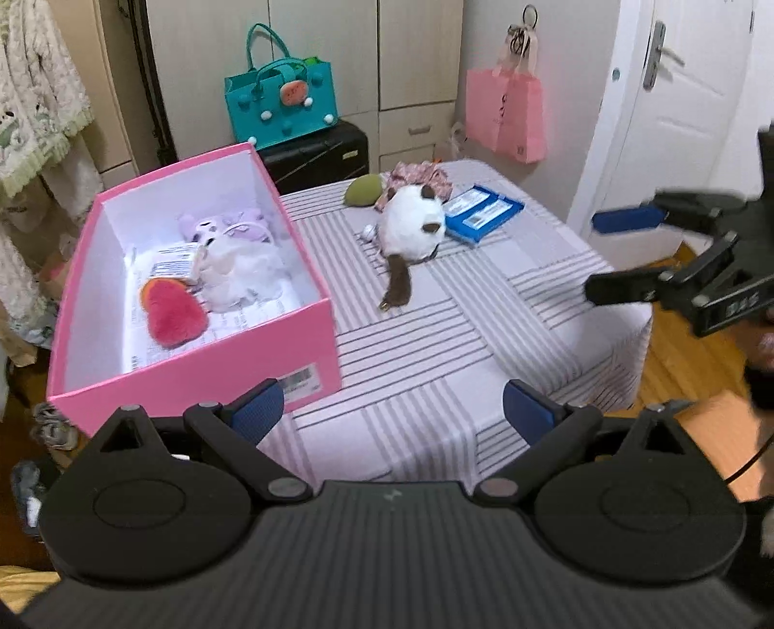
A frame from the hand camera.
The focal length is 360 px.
[request] If only a small saucer is free to put one down on, which would fit on it more easily, the teal bag seen at column 286, row 99 or the green soft ball?
[reply] The green soft ball
[request] If only a small saucer is free to put one down on, which would fit on it more easily, the green soft ball or the teal bag seen at column 286, row 99?
[reply] The green soft ball
